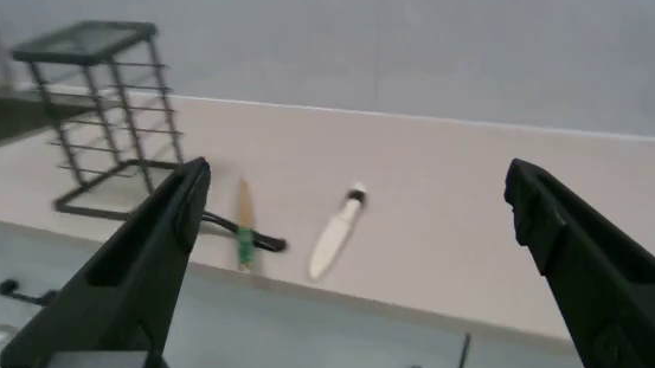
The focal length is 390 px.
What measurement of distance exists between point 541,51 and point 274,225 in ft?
2.15

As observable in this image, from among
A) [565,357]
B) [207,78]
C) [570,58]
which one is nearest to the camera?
[565,357]

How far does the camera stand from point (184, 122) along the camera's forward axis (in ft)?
2.65

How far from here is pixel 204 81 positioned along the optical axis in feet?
3.28

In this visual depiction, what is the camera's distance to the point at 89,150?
26.55 inches

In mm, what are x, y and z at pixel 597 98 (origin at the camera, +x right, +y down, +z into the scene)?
(546, -173, 772)

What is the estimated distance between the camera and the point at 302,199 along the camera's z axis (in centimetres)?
51.1

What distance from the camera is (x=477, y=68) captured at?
0.81 metres

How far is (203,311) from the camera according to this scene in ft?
1.47

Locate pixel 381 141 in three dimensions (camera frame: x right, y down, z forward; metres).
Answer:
(0.098, -0.077, 0.705)

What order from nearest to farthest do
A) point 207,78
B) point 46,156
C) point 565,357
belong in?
point 565,357 < point 46,156 < point 207,78

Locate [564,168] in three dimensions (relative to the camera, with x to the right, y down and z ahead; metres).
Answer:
(0.373, -0.024, 0.604)

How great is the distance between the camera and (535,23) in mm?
742

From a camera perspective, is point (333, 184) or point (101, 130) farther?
point (101, 130)

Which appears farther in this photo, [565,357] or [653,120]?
[653,120]

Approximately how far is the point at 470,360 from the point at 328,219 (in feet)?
0.69

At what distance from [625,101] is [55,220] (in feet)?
3.25

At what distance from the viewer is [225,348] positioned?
472 millimetres

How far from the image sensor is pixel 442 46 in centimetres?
80.7

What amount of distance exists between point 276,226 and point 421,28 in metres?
0.57

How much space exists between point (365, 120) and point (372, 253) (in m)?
0.45

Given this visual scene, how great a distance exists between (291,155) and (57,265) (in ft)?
1.16
